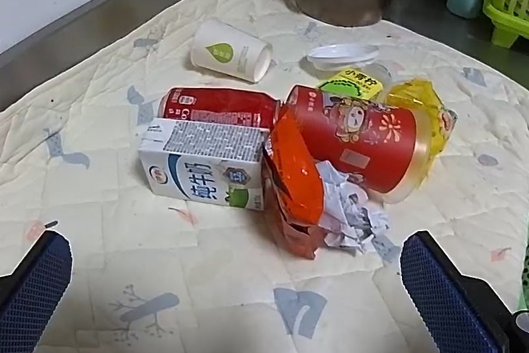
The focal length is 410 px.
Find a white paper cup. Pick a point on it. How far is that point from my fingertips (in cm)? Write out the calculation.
Where the fingertips would meet: at (235, 227), depth ≈ 13.1 cm
White paper cup: at (223, 48), depth ≈ 49.0 cm
Ahead = object depth - fingertip depth = 49.0 - 13.1 = 35.9 cm
Right of the fingertips ≈ -1.6 cm
Down from the fingertips ≈ -12.1 cm
Distance = √(ahead² + right² + down²) = √(35.9² + (-1.6)² + (-12.1)²) = 37.9 cm
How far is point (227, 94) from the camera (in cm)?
39.7
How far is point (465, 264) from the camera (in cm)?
30.0
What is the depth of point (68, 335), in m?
0.267
